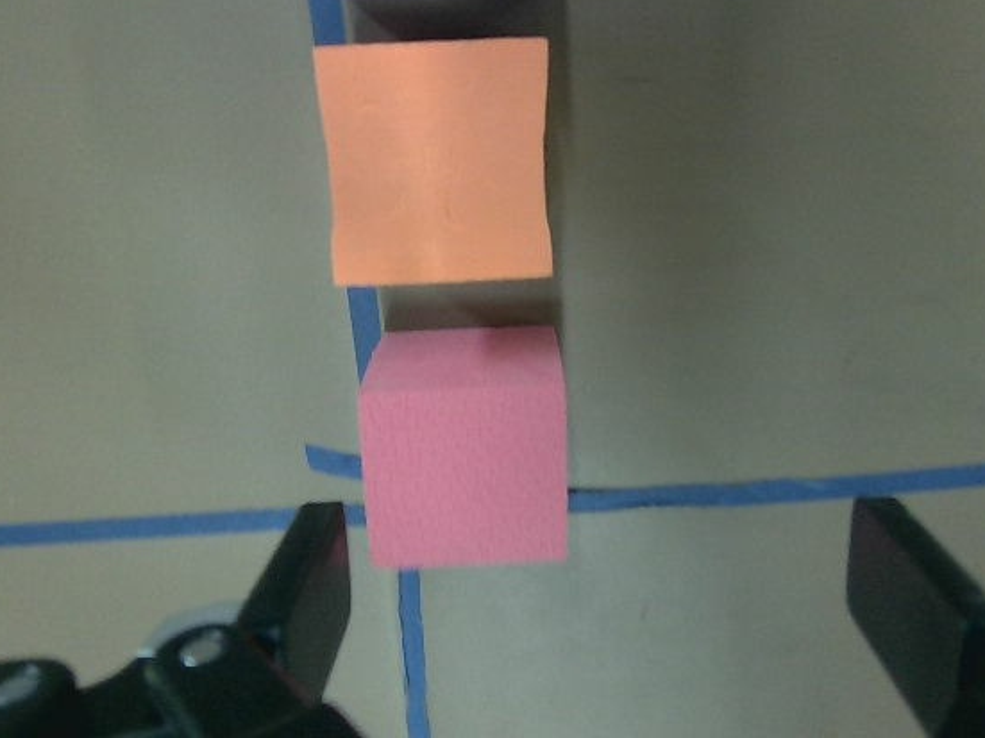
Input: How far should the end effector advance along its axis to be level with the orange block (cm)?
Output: Close to 6.6 cm.
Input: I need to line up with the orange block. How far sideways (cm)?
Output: 3.9 cm left to line up with the orange block.
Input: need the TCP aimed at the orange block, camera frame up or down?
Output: Looks like up.
